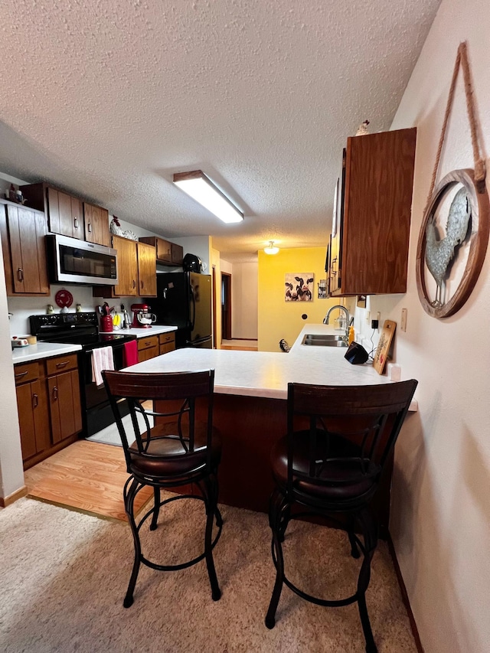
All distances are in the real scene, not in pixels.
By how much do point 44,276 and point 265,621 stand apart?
2.93 meters

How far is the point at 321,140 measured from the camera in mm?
1935

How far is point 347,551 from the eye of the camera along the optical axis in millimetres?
1385

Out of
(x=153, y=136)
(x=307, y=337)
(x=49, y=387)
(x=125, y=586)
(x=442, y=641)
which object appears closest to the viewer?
(x=442, y=641)

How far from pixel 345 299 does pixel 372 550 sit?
13.1 ft

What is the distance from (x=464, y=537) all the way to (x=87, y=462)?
8.08 feet

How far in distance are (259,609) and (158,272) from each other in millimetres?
4172

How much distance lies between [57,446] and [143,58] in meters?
2.85

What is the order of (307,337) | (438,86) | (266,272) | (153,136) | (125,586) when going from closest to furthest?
(438,86), (125,586), (153,136), (307,337), (266,272)

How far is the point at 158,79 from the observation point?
4.47 feet

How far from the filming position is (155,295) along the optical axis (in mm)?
4105

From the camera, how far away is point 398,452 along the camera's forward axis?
1.37 meters

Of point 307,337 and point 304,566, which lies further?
point 307,337

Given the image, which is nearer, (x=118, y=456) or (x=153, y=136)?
(x=153, y=136)

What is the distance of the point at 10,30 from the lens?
1.10 metres

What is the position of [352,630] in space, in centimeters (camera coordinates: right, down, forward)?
(43, 122, 105)

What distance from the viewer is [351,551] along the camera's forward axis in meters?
1.38

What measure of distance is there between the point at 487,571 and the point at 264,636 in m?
0.89

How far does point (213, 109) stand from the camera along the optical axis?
159 centimetres

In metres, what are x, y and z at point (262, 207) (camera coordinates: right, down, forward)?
(0.22, -1.51, 3.32)

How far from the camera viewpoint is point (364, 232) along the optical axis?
1331mm

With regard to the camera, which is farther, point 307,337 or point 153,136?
point 307,337

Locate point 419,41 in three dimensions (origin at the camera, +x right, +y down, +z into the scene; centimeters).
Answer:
(78, -127, 117)
